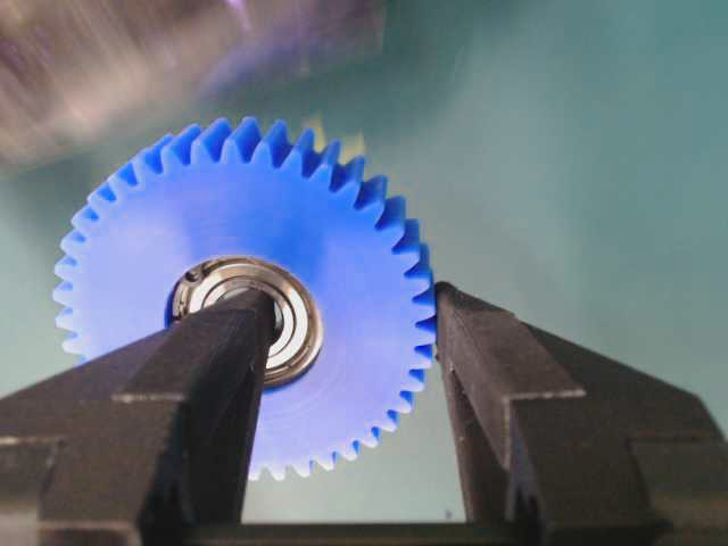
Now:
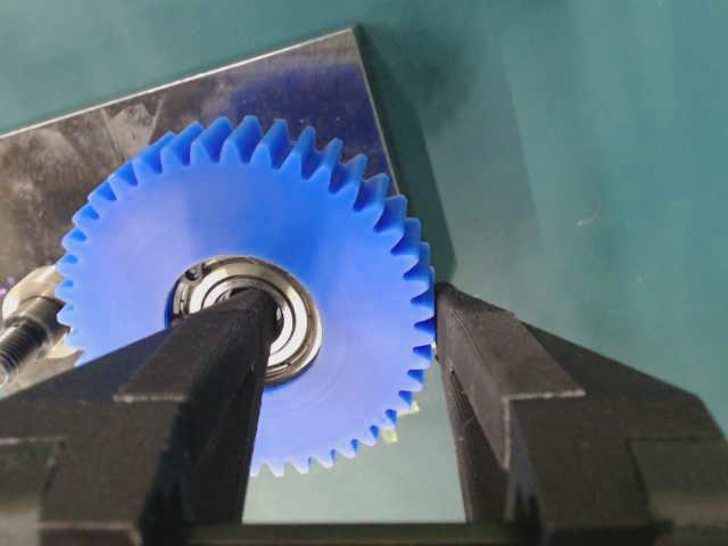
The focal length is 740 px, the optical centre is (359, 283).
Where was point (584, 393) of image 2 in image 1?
on the gripper
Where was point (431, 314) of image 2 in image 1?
moved
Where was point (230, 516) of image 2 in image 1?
on the gripper
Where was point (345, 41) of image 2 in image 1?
out of view
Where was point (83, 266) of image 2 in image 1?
moved
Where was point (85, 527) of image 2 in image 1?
on the gripper
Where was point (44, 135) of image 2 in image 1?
out of view
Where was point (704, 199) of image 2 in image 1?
out of view
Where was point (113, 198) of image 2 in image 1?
moved
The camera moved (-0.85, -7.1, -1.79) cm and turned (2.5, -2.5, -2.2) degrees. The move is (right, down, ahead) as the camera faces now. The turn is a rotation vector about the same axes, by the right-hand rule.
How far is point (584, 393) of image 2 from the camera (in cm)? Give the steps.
In image 1: it moves with the camera, so can't triangulate
Depth ≈ 9.2 cm
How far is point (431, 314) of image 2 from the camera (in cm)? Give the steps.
In image 1: it moved, so can't triangulate
Depth ≈ 15.2 cm
